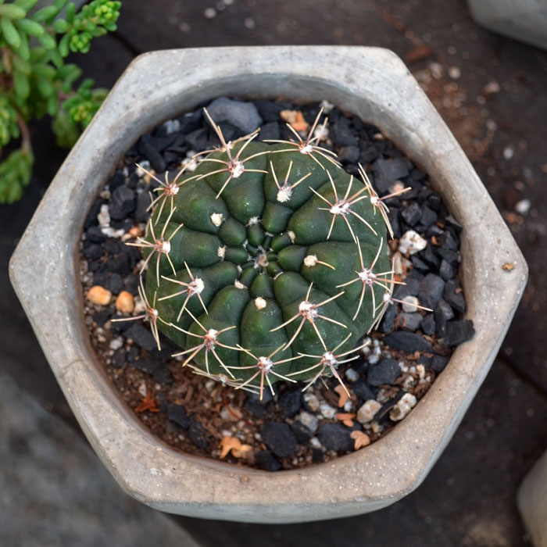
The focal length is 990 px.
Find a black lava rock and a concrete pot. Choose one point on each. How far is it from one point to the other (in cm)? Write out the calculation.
Black lava rock: at (235, 114), depth ≈ 25.0 cm
Concrete pot: at (84, 374), depth ≈ 23.2 cm
Gap across the image ≈ 7.2 cm
Depth gap = 25.0 - 23.2 = 1.8 cm
Straight-line distance = √(gap across the image² + depth gap²) = √(7.2² + 1.8²) = 7.4 cm
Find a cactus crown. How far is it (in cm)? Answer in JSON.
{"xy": [266, 262], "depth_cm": 21.2}
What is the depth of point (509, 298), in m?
0.233
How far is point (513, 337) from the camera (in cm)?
29.8
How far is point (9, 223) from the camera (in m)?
0.301
